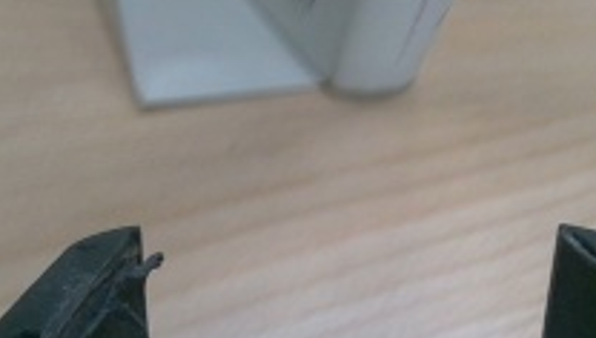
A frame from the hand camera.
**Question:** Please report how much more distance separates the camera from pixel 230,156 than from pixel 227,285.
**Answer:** 29mm

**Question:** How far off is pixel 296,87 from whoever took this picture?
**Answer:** 207mm

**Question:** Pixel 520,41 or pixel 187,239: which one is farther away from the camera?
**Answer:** Pixel 520,41

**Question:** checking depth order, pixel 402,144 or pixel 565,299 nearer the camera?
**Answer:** Pixel 565,299

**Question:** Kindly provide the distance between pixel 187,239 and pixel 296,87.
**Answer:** 70mm

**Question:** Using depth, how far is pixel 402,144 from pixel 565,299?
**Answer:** 111mm

